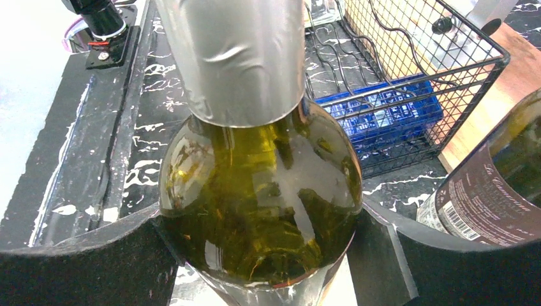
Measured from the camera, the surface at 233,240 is 3 in away.
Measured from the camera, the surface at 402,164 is 13 in away.
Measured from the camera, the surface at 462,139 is 13 in away.
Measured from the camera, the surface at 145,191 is 14 in away.
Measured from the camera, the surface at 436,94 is 10 in away.
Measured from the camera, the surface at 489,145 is 7 in away.
